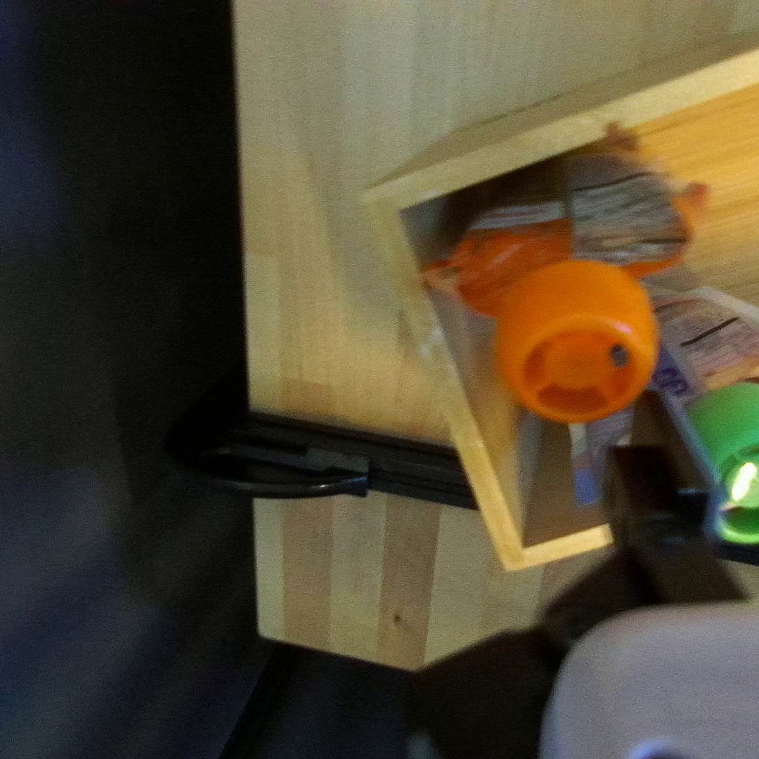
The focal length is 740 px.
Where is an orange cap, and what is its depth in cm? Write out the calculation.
Pixel: (578, 336)
Endpoints: (495, 341), (657, 341)
Apparent span = 657 - 495 = 162 px
Actual span ≈ 3.1 cm
Distance from the camera = focal length · actual span / apparent span = 740 · 3.1 / 162 = 14.2 cm
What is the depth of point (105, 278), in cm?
46.1
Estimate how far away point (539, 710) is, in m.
0.091
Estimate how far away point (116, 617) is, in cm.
51.6
